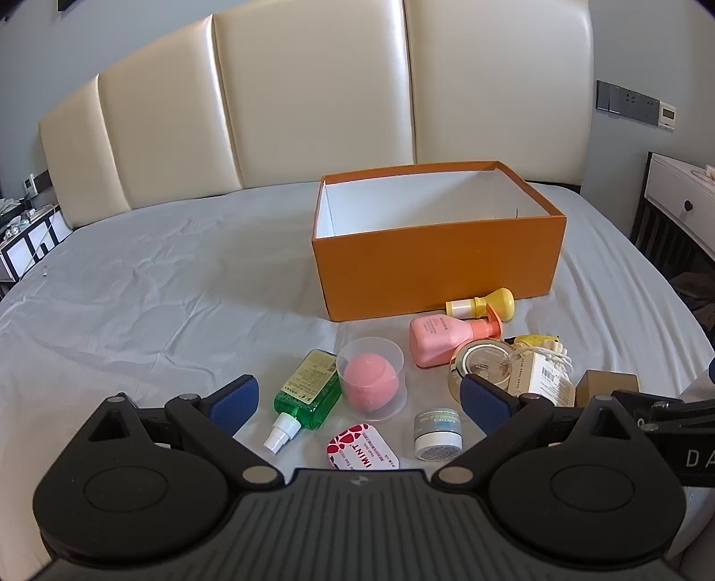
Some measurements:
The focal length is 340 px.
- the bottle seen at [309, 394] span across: 5.1 centimeters.
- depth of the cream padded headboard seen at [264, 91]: 66.2 centimeters.
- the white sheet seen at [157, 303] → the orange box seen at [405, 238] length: 41.2 centimeters.
